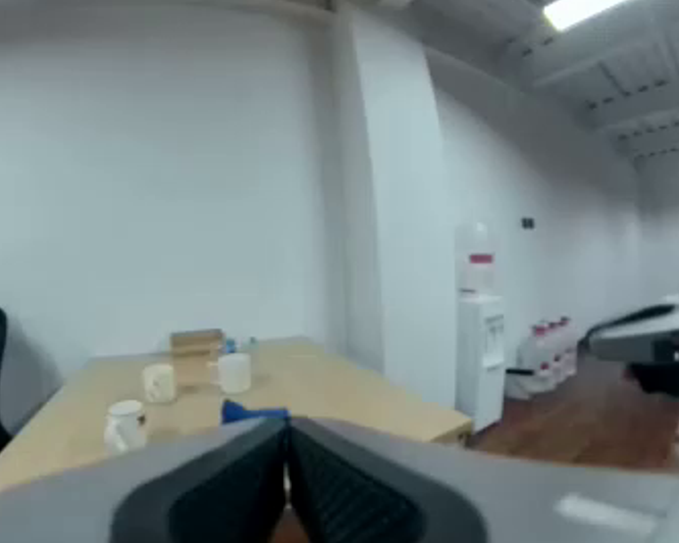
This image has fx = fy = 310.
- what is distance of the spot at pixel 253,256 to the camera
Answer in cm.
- approximately 132.2 cm
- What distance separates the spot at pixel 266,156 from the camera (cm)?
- approximately 134.5 cm
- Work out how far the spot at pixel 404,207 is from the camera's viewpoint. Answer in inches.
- approximately 56.6 in
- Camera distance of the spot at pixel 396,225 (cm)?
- approximately 141.4 cm
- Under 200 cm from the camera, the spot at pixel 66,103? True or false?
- true
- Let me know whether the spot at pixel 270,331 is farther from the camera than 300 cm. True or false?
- false
